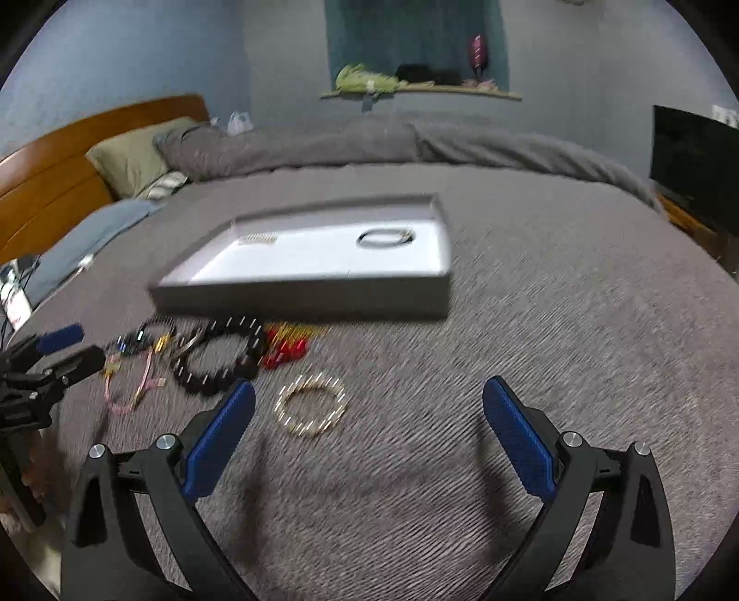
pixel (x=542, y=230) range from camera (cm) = 30.4
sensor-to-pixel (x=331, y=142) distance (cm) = 75.2
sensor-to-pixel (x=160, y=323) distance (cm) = 23.2
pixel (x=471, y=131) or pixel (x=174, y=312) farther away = pixel (x=471, y=131)
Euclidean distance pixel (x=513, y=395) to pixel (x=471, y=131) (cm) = 78.6
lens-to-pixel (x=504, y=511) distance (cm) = 8.7
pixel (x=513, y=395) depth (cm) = 9.3
